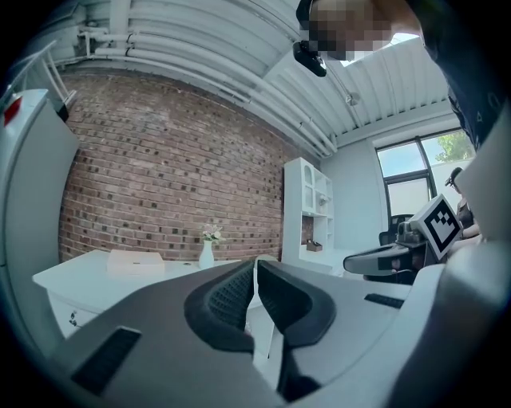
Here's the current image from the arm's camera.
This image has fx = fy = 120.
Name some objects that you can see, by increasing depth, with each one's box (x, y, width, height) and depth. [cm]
1. white flower vase: [199, 241, 15, 28]; 76.4 cm
2. white shelf cabinet: [282, 158, 67, 117]; 141.8 cm

